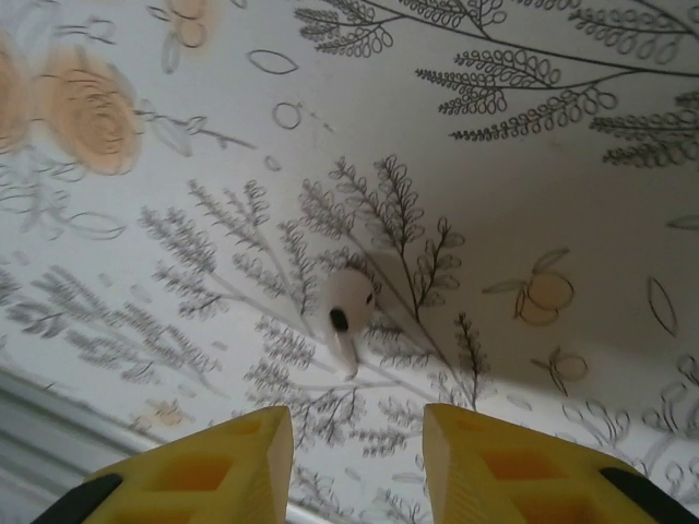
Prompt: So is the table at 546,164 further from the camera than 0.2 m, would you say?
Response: no

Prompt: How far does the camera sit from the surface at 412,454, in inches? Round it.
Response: 5

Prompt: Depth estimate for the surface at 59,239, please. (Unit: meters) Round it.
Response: 0.13

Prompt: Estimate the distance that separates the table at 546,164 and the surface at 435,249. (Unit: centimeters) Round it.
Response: 3

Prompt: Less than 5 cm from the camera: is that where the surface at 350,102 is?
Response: no

